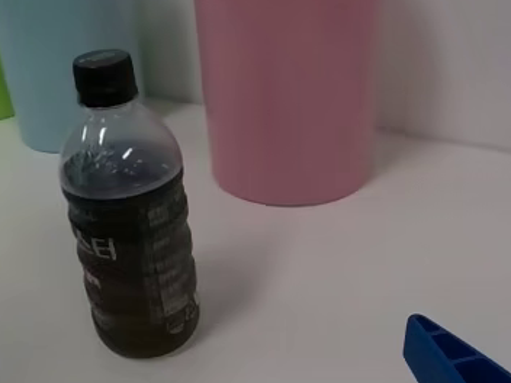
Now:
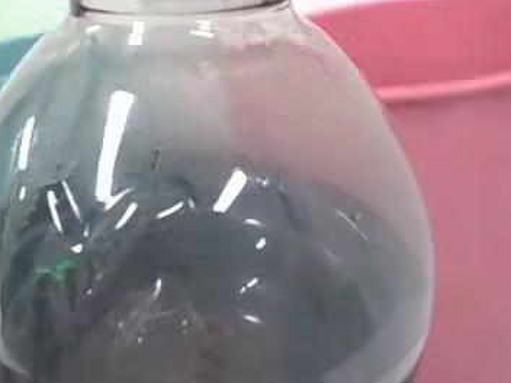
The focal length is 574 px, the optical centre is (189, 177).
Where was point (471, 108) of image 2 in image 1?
out of view
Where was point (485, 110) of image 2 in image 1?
out of view
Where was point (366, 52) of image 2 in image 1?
out of view
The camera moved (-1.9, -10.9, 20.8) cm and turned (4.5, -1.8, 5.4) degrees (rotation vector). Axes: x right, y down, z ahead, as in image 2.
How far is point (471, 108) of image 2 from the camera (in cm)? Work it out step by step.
In image 1: out of view, so can't triangulate
Depth ≈ 18.0 cm
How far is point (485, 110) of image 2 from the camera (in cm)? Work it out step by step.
In image 1: out of view, so can't triangulate
Depth ≈ 18.1 cm
